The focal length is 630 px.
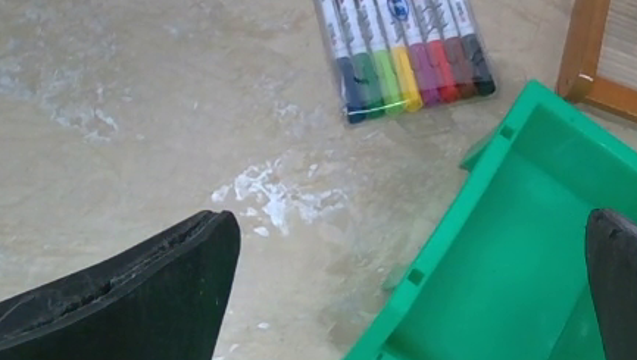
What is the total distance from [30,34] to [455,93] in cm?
25.7

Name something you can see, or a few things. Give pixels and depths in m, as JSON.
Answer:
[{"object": "marker pack", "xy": [394, 16], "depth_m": 0.403}, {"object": "green bin", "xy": [517, 303], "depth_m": 0.381}]

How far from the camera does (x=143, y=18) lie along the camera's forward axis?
0.41 meters

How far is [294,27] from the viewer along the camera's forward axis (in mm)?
411

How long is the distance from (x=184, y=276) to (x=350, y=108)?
10.84 inches

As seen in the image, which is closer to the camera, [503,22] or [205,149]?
[205,149]

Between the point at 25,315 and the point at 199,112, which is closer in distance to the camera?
the point at 25,315

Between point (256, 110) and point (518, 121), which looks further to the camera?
point (256, 110)

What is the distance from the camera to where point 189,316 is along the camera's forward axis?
12.8 centimetres

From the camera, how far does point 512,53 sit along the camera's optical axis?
16.33 inches

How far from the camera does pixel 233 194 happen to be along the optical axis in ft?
1.28

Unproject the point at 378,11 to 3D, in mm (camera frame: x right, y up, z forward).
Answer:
(39, 110, 403)

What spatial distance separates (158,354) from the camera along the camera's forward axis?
116 millimetres

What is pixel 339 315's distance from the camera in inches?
14.87

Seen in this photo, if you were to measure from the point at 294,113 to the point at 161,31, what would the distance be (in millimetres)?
96

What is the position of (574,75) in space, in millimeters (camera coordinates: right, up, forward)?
(163, 66, 380)

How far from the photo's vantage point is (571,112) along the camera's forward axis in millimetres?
322
